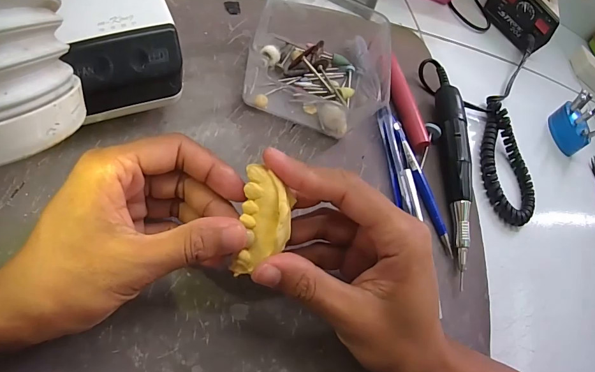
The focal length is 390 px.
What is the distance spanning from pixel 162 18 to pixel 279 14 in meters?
0.12

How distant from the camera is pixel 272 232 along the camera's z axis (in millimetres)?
185

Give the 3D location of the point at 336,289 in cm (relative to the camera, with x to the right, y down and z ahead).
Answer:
(2.0, 4.9, 18.6)

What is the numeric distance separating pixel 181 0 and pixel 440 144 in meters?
0.26

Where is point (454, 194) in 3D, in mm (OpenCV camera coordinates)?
(131, 7, 304)

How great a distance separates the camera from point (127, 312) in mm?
202

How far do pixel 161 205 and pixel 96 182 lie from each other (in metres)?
0.05

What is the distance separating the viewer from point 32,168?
0.21 m

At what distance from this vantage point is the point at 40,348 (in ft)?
0.57

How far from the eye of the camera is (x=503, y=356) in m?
0.29

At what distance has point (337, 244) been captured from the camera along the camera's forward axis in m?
0.23

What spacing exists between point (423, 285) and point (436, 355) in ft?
0.15

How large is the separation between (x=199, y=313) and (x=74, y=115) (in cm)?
14.3

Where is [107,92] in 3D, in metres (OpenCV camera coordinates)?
(-0.107, -0.055, 0.203)

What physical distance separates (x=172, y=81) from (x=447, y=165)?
0.746ft

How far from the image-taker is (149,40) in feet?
0.67

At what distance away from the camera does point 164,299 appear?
0.21 meters

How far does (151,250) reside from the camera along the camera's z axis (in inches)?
6.28
